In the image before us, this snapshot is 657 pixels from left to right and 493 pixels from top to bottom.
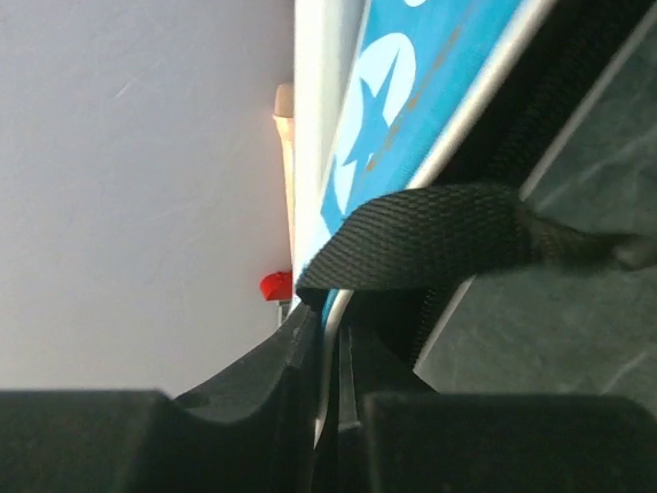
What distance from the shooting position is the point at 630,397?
199mm

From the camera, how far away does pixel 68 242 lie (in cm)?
52.4

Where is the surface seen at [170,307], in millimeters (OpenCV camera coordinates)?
(-190, 74, 608)

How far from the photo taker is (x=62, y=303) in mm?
554

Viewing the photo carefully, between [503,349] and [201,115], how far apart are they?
38.0 centimetres

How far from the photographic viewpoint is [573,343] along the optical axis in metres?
0.223

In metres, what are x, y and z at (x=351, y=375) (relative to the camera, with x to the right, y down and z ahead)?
(0.004, 0.022, 0.086)

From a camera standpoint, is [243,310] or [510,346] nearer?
[510,346]

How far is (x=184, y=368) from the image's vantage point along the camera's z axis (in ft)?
2.170

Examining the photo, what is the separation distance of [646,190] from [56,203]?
0.504 meters

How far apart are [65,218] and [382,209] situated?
1.618 feet

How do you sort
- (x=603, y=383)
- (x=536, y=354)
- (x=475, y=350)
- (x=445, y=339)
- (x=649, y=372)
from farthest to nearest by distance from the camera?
(x=445, y=339)
(x=475, y=350)
(x=536, y=354)
(x=603, y=383)
(x=649, y=372)

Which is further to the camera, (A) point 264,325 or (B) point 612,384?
(A) point 264,325

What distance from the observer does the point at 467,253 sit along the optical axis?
0.100 meters

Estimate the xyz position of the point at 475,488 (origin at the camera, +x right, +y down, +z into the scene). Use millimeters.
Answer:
(9, 14, 29)

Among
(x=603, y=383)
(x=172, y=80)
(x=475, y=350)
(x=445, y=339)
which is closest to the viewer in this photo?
(x=603, y=383)

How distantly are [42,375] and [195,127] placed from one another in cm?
34.2

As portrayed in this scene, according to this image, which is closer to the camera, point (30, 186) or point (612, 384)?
point (612, 384)

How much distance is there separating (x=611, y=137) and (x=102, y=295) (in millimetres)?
535

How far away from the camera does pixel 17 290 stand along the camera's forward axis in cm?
52.9

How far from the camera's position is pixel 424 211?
0.099 meters

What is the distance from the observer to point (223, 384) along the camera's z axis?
8.1 centimetres
